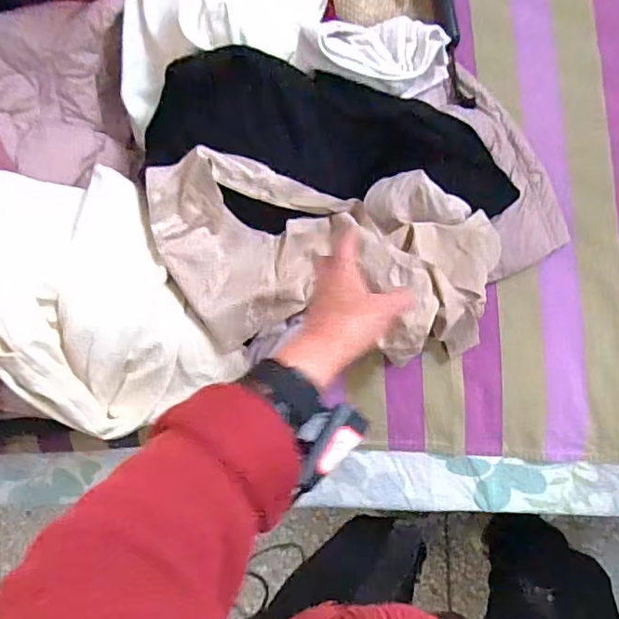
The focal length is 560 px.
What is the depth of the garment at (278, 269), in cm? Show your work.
Endpoints: (147, 220), (499, 257)
Real span ~ 37.4 cm
Span in pixels = sqrt((499 - 147)**2 + (257 - 220)**2) = 354 px
Distance = focal length * real span / span in pixels = 560 * 37.4 / 354 = 59.2 cm
